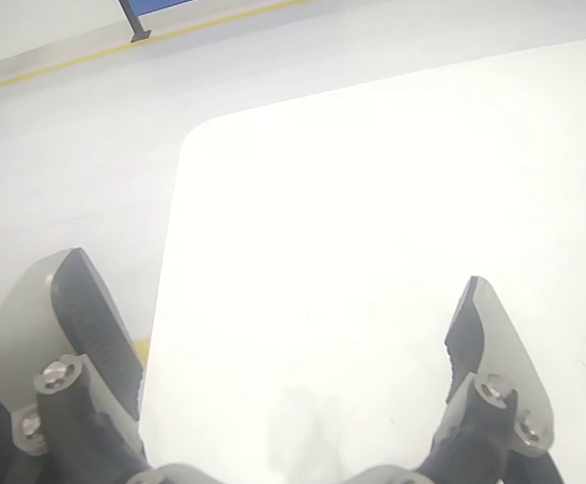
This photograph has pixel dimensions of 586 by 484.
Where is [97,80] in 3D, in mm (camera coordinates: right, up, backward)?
(-1374, 1136, -2538)

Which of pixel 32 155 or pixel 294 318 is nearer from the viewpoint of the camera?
pixel 294 318

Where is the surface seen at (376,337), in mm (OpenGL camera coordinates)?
(59, -67, -254)

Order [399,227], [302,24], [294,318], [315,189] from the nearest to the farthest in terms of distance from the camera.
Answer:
[294,318]
[399,227]
[315,189]
[302,24]

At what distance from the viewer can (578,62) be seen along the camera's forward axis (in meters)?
0.412

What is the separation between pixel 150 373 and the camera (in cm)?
27.1

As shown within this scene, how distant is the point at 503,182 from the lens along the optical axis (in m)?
0.324

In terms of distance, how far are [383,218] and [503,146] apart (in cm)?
14.4

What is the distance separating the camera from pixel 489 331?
0.318 ft

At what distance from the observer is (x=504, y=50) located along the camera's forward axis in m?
1.808

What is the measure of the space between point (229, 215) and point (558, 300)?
0.281m

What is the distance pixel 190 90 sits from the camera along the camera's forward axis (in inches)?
85.55

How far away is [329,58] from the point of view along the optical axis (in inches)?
81.94

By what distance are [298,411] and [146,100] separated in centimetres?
236.5

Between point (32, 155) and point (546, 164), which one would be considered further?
point (32, 155)

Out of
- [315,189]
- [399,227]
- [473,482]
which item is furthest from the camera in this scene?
[315,189]

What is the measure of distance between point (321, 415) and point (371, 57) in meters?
2.117

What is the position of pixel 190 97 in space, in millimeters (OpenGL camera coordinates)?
(-590, 831, -2120)

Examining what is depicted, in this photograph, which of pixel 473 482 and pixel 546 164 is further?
pixel 546 164

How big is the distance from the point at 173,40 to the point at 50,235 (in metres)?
1.788

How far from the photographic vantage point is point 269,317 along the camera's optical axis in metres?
0.281

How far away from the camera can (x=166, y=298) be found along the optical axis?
31.4cm

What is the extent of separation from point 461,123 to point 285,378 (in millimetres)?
313
